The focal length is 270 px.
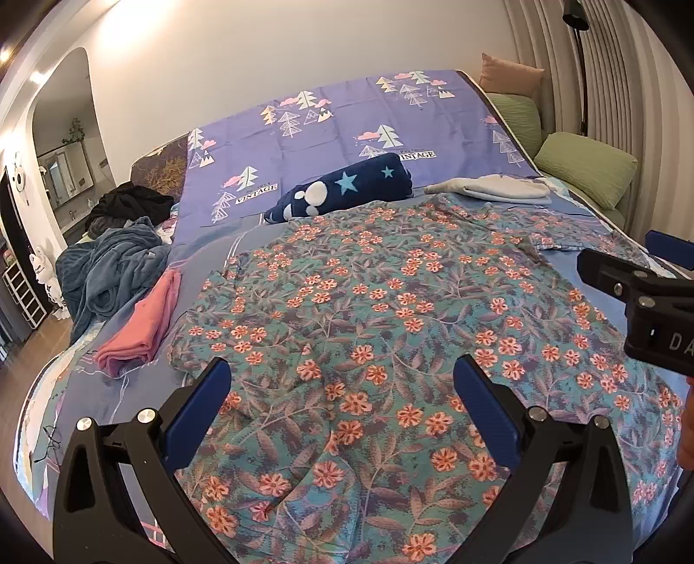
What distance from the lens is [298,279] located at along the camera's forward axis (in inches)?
13.34

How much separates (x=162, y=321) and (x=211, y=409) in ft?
1.587

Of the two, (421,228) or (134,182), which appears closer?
(421,228)

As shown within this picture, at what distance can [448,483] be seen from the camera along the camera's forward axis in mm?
119

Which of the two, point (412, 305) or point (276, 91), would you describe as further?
point (276, 91)

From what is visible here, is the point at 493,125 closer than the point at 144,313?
No

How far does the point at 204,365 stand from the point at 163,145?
1.496 metres

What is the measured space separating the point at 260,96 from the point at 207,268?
3.630 ft

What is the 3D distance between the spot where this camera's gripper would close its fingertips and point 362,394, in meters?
0.081

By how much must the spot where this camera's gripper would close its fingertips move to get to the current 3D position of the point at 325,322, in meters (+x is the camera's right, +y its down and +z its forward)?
(-0.018, 0.005, 0.130)

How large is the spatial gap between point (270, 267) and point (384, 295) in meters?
0.183

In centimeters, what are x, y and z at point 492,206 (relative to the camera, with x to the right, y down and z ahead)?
(25.3, -13.0, 39.5)

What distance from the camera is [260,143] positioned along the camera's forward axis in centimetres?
103.9

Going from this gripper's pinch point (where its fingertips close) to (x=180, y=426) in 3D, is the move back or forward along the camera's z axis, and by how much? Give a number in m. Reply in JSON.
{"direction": "back", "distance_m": 0.068}

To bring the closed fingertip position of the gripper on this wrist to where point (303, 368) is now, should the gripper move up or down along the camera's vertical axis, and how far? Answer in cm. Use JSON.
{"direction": "down", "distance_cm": 3.2}

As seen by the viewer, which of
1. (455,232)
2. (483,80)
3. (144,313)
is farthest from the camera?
(483,80)

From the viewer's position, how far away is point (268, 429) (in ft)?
0.474

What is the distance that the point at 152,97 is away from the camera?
38.89 inches

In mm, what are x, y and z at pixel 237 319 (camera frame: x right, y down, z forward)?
(-126, 43, 295)

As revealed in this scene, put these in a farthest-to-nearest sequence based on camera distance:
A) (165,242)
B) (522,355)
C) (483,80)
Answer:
(483,80)
(165,242)
(522,355)

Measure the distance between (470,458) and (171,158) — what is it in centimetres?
156.3

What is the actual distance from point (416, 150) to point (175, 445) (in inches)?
41.49

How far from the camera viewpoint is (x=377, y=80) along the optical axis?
41.34 inches

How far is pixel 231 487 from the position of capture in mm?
119

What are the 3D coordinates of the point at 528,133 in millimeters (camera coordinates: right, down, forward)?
(956, -773, 976)

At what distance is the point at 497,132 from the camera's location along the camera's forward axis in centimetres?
90.7

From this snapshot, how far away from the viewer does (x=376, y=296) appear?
0.936 feet
